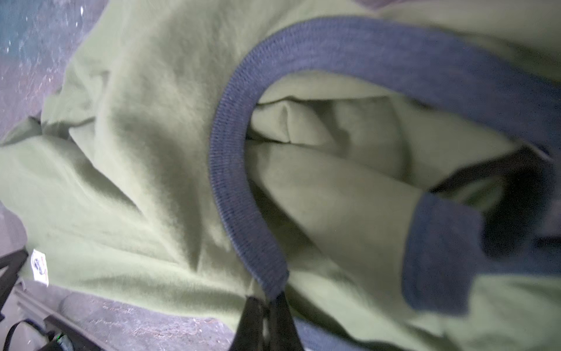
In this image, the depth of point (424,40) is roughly 7.6 cm.
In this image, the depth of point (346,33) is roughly 8.2 cm.
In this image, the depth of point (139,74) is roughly 9.7 cm.
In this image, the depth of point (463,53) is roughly 7.5 cm.
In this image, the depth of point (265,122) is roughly 10.4 cm.
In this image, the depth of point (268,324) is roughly 7.0 cm.
